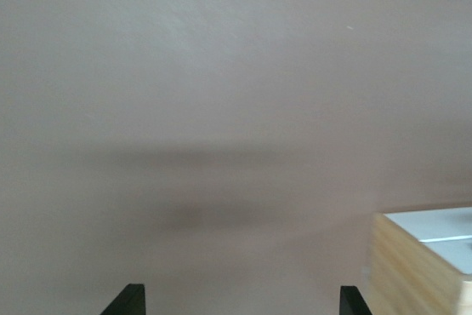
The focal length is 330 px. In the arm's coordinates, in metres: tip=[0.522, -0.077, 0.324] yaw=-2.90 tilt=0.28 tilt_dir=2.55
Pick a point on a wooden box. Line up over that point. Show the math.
Wooden box: at (435, 287)
Going straight down, the gripper lands at: (213, 146)
Offset right in the picture ≈ 0.261 m
Offset up in the picture ≈ -0.164 m
Picture right, in the arm's axes = (cos(yaw), sin(yaw)) = (cos(-2.90), sin(-2.90)) = (-0.971, -0.239)
Picture up, in the arm's axes = (-sin(yaw), cos(yaw)) = (0.239, -0.971)
Move = offset right · picture right + offset up · picture up = 0.261 · (-0.971, -0.239) + (-0.164) · (0.239, -0.971) = (-0.293, 0.097) m
Target = tip + move = (0.522, -0.077) + (-0.293, 0.097) = (0.229, 0.020) m
Length of the move = √((-0.293)² + 0.097²) = 0.309 m
Lined up before the move (within 0.02 m)? 0.309 ≥ 0.02, so no
